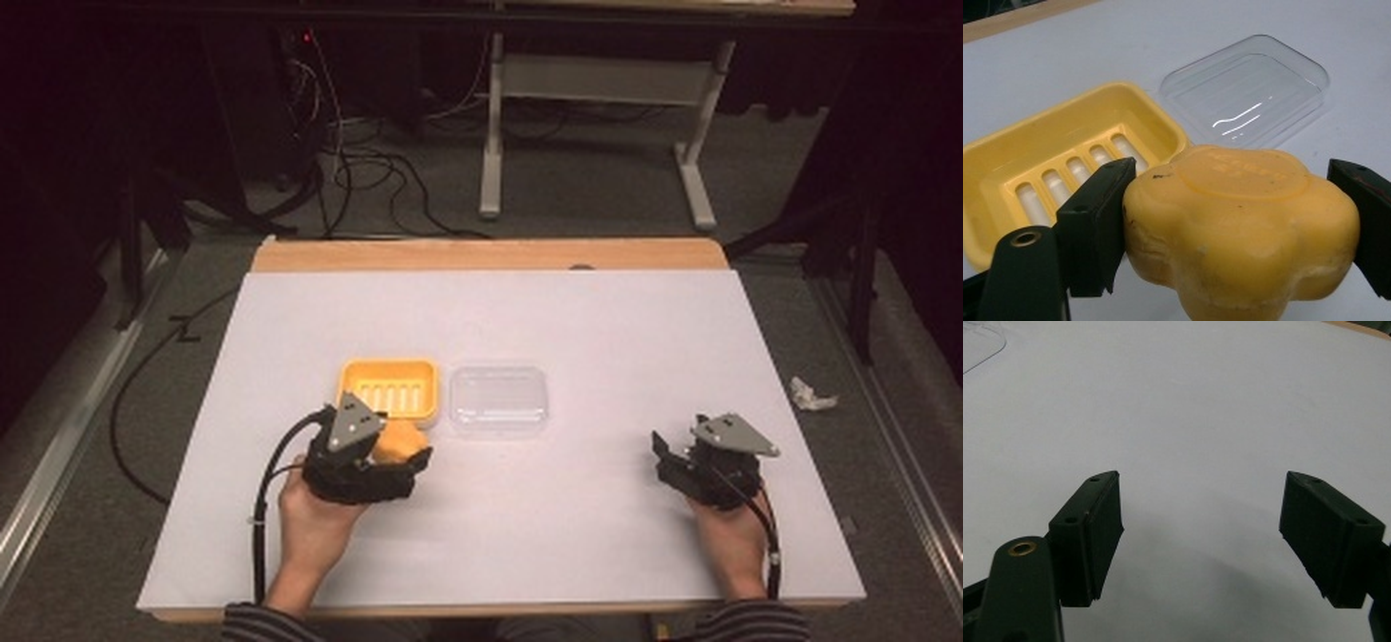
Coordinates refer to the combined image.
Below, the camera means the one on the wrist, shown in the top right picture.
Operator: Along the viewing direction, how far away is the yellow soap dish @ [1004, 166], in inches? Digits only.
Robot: 7.9
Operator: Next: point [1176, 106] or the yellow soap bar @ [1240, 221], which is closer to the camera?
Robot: yellow soap bar @ [1240, 221]
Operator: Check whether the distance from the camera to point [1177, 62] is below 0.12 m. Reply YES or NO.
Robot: NO
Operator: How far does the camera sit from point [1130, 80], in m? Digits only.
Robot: 0.273
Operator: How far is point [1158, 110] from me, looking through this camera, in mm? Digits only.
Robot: 196
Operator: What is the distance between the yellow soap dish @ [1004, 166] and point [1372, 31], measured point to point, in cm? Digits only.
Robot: 38.4
